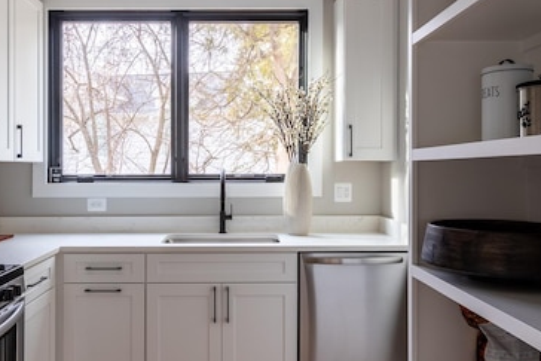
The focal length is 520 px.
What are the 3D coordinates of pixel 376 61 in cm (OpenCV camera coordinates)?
(61, -69, 301)

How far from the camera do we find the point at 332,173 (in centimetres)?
332

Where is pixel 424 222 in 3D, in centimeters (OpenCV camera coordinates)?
(43, 12, 149)

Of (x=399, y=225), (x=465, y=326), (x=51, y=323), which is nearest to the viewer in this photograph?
(x=465, y=326)

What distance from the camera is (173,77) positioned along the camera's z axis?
325cm

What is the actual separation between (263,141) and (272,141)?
2.2 inches

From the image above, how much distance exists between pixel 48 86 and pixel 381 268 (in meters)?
2.29

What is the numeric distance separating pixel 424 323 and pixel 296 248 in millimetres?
1233

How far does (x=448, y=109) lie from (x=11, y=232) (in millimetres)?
2734

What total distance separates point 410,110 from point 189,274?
5.16 ft

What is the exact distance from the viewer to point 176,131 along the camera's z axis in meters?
3.26

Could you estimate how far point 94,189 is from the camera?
3183 millimetres

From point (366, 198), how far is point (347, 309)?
34.0 inches

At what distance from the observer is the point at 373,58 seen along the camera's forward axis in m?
3.01

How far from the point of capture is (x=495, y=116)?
1.26 metres

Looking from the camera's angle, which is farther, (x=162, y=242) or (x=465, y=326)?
(x=162, y=242)

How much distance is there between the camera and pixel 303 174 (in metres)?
3.07

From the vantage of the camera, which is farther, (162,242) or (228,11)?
(228,11)

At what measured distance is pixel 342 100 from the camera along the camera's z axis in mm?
3049

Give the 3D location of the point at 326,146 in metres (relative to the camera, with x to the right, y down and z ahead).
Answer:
(0.35, -0.22, 3.31)

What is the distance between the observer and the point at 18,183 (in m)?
3.16

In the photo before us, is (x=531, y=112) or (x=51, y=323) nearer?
(x=531, y=112)

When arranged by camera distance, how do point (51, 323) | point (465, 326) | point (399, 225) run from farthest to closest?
1. point (399, 225)
2. point (51, 323)
3. point (465, 326)
